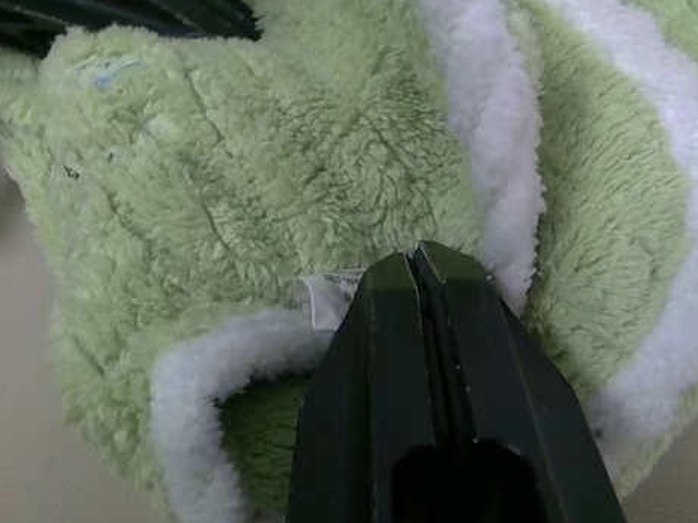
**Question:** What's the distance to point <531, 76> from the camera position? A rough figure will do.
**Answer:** 9 cm.

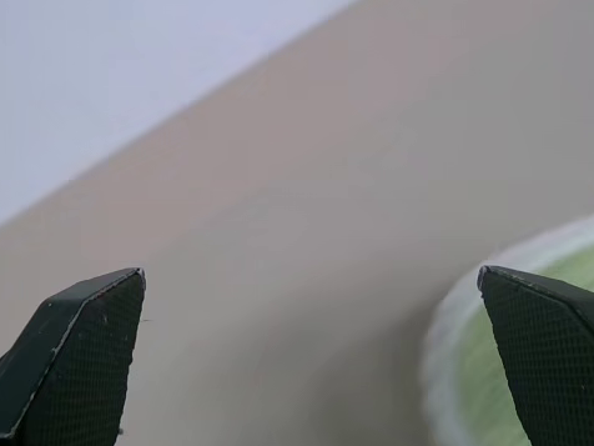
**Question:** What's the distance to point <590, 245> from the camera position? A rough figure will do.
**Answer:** 19 cm.

